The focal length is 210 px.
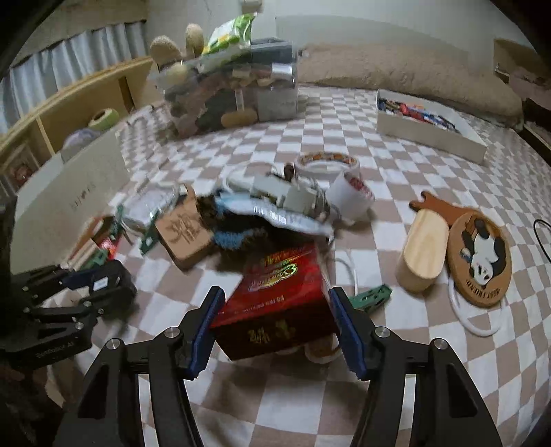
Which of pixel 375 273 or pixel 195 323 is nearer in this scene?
pixel 195 323

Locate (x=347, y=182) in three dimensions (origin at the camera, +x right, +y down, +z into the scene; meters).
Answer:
(0.064, -0.049, 0.182)

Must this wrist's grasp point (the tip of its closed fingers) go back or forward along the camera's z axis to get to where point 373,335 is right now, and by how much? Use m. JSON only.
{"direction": "back", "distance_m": 0.058}

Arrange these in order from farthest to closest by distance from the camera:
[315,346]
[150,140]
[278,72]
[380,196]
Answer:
[150,140]
[278,72]
[380,196]
[315,346]

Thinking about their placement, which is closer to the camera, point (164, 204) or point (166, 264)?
point (166, 264)

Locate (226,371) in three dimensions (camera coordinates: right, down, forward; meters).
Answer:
(-0.036, 0.093, 0.123)

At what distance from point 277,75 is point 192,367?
0.52 m

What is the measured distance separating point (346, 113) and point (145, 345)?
574 mm

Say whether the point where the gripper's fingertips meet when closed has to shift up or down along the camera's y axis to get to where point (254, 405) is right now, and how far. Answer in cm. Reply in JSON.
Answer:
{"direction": "down", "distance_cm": 7.2}

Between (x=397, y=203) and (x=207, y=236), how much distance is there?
21.3cm

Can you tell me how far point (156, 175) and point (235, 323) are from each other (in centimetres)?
36.3

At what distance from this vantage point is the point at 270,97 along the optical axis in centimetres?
42.4

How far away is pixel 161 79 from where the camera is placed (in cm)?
34.1

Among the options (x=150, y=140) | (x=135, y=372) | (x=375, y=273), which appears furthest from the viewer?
(x=150, y=140)

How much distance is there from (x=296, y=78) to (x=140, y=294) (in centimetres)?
51.5

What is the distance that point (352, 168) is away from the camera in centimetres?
24.2

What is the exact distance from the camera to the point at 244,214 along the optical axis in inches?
6.57

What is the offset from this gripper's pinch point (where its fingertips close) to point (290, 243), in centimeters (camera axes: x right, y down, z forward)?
(0.9, -3.1, 4.2)

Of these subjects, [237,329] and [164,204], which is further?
[164,204]

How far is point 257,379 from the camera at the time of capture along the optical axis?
118 millimetres

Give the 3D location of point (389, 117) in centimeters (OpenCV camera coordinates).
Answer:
(22.4, -24.0, 33.4)

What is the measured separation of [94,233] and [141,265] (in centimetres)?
10.9

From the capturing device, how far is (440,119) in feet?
1.41

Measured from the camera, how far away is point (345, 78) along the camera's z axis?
66.4 centimetres

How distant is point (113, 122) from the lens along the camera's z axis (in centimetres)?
64.2

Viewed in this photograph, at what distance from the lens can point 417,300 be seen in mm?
142

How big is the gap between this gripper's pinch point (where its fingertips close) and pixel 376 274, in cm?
9.0
